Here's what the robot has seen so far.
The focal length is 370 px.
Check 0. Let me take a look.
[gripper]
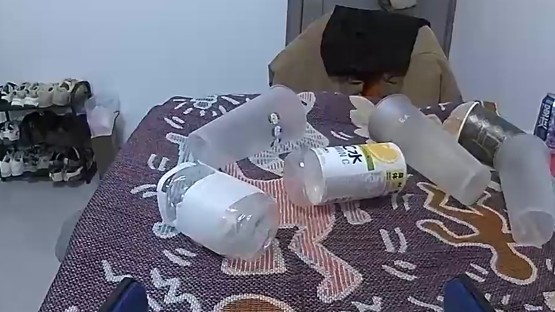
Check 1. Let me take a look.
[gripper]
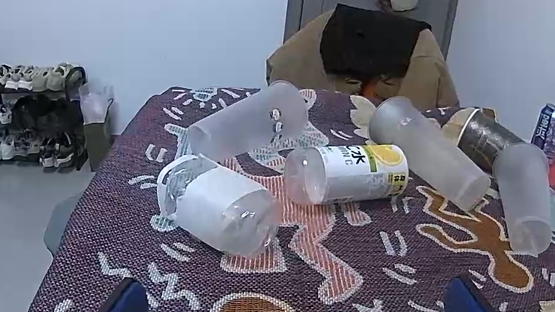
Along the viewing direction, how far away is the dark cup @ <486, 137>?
51.6 cm
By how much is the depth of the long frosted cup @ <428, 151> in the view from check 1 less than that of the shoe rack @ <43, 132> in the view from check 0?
114.6 cm
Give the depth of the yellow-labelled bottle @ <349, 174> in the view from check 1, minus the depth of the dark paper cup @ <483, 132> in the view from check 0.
-12.6 cm
